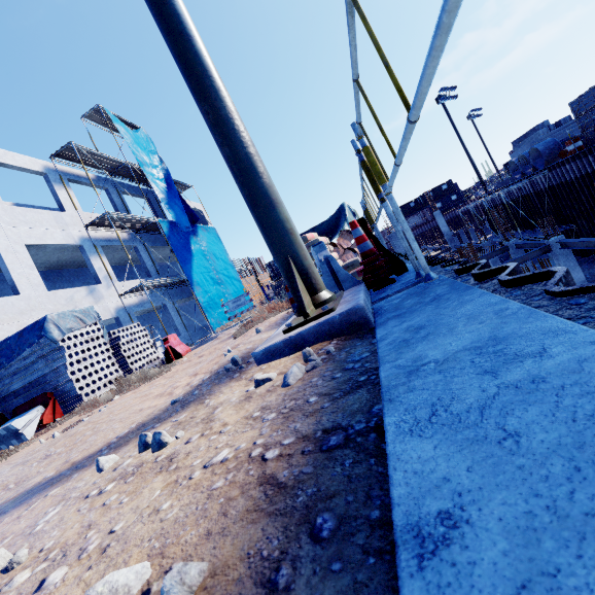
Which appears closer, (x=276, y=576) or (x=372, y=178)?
(x=276, y=576)

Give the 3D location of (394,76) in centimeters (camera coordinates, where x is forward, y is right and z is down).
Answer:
(111, 33, -76)

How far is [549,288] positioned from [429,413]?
0.89 m

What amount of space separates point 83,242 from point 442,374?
19.3m

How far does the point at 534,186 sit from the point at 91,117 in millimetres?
30849

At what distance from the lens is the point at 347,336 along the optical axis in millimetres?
2456

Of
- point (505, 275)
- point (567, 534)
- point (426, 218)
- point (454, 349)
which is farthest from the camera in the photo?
point (426, 218)

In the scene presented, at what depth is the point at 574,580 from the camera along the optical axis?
1.35ft

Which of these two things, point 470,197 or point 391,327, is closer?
point 391,327

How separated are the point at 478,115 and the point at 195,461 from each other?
2309 inches

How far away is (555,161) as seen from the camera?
22.2 m

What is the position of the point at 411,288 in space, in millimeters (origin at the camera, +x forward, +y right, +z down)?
(2772, 951, -79)

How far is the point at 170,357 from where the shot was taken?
34.1 feet

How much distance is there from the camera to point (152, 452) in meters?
1.84

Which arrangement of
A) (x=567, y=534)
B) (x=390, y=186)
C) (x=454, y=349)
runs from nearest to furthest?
1. (x=567, y=534)
2. (x=454, y=349)
3. (x=390, y=186)

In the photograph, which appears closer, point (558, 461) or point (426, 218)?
point (558, 461)

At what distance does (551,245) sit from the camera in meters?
16.4

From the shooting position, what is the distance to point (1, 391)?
9.15m

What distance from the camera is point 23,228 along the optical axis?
45.0 feet

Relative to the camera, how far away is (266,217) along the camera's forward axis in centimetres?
308

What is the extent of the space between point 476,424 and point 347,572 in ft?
1.32

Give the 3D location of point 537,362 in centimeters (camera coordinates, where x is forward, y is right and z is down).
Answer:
(87, 62, 17)

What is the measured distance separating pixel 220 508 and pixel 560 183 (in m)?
27.3
